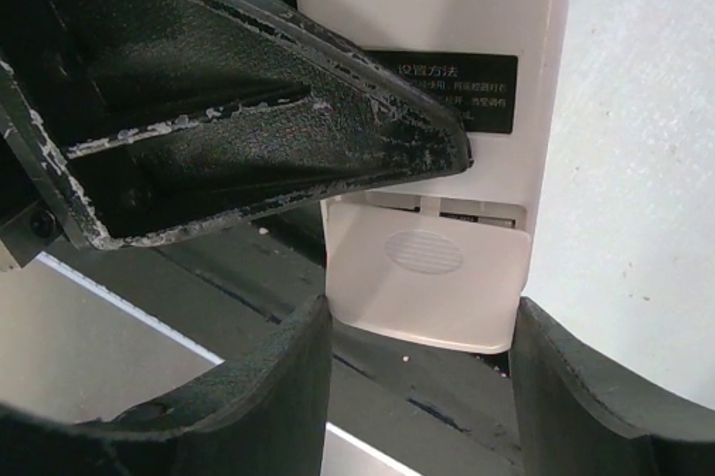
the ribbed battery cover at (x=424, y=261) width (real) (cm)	3.2
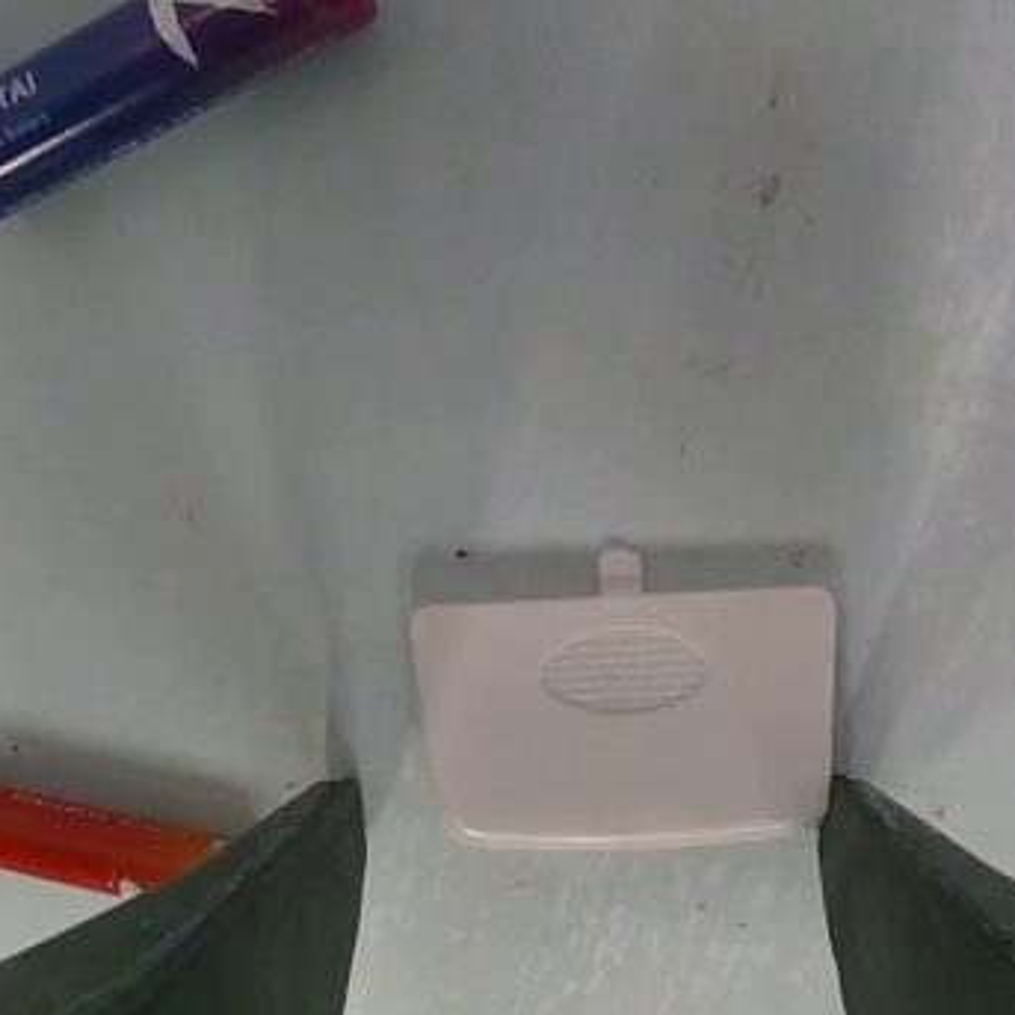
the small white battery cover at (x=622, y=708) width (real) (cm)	5.1
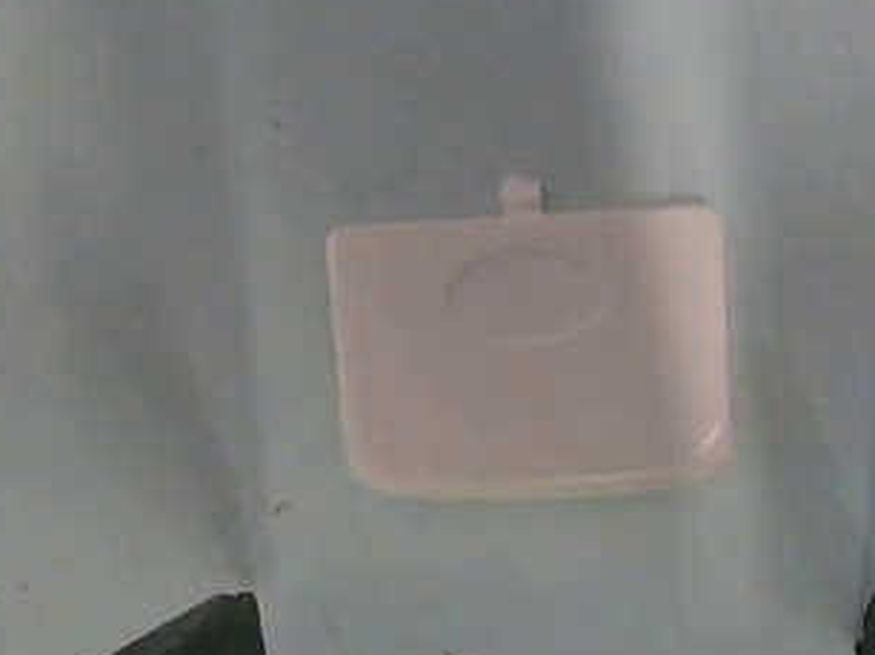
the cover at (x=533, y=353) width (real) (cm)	5.1
